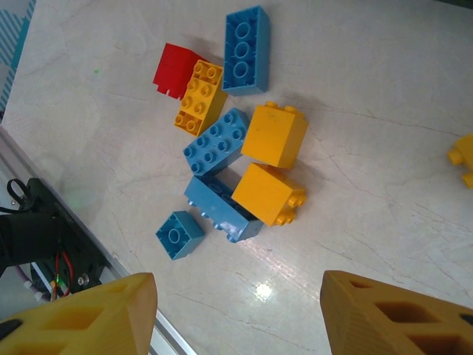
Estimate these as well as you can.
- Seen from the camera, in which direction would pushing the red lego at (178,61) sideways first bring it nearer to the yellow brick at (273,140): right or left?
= right
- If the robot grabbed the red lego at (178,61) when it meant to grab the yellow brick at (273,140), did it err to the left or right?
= left
